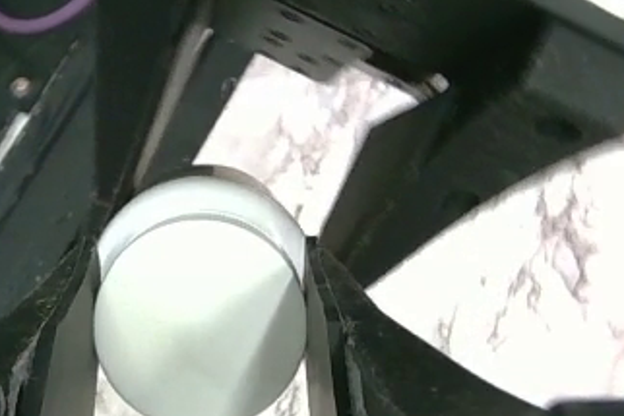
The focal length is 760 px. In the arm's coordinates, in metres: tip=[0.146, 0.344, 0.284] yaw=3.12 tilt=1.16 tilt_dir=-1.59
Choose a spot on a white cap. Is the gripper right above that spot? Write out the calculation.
White cap: pixel (202, 322)
Going straight down, the gripper lands at: (204, 270)
Gap right in the picture ≈ 0.000 m
Gap up in the picture ≈ -0.011 m
Picture right, in the arm's axes = (cos(yaw), sin(yaw)) = (cos(3.12), sin(3.12)) = (-1.000, 0.022)
Picture up, in the arm's axes = (-sin(yaw), cos(yaw)) = (-0.022, -1.000)
Move = gap right × picture right + gap up × picture up = 0.000 × (-1.000, 0.022) + (-0.011) × (-0.022, -1.000) = (0.000, 0.011) m
New position = tip + move = (0.146, 0.344) + (0.000, 0.011) = (0.146, 0.355) m
Distance to move = √(0.000² + 0.011²) = 0.011 m
Lined up (within 0.02 m)? 0.011 < 0.02, so yes
